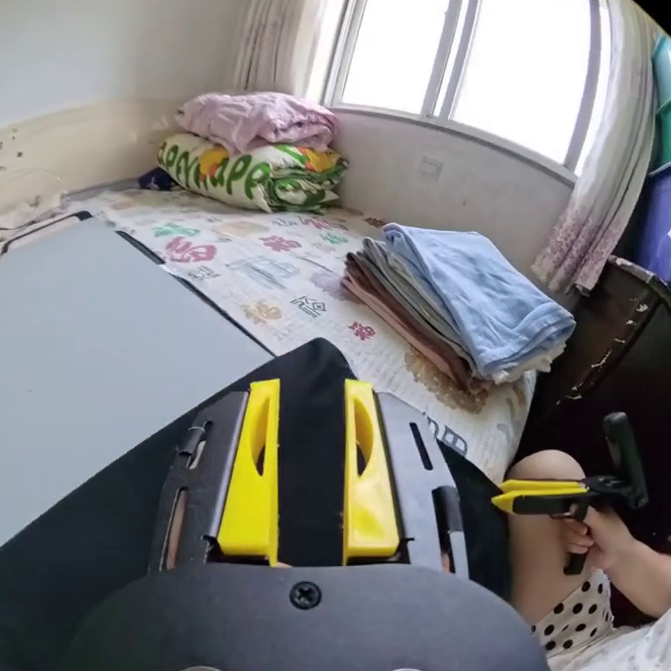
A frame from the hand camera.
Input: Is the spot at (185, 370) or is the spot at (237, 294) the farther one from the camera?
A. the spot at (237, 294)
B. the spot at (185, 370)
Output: A
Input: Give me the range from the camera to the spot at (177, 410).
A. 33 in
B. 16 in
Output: B
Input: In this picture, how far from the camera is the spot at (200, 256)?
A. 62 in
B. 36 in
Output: B
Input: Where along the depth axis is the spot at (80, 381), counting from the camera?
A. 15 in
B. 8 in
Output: A
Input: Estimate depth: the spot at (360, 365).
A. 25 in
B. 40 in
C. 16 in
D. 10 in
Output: A
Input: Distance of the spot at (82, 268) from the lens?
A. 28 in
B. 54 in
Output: A
